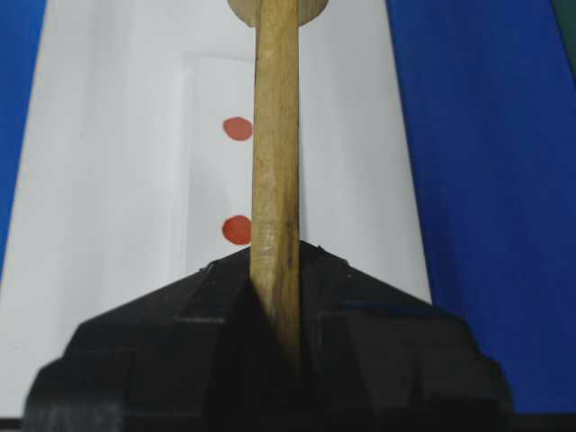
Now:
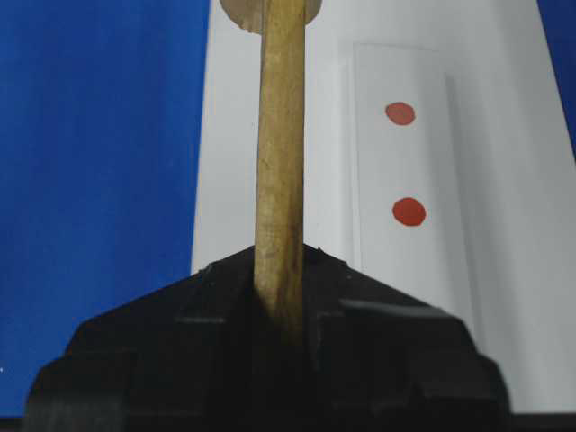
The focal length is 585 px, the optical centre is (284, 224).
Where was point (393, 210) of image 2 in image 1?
[223, 228]
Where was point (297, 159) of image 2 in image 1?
moved
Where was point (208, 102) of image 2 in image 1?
[34, 110]
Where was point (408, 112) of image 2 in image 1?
[245, 127]
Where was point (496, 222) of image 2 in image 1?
[330, 239]
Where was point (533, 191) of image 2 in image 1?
[369, 208]
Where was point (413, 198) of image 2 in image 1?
[244, 215]
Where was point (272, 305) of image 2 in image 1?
moved
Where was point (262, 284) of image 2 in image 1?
moved
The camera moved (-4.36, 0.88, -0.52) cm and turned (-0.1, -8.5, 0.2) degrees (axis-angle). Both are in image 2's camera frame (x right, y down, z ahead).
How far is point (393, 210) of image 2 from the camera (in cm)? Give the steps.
In image 1: (223, 228)
Lens distortion: small
Corrected for the turn = (223, 228) rotated by (0.1, 8.5, -0.2) degrees = (310, 227)
Parallax in x = 310 - 393 = -83 px
Pixels from centre = 310 - 284 = 26 px
Depth = (focal length · move right - pixels from centre · move ahead) / parallax = (585 · (-4.36) - 26 · (-0.52)) / (-83) = (-2550.6 - (-13.52)) / (-83) = -2537.08 / (-83) = 30.6 cm
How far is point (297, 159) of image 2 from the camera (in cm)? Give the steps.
In image 1: it moved, so can't triangulate
Estimated depth ≈ 13.3 cm
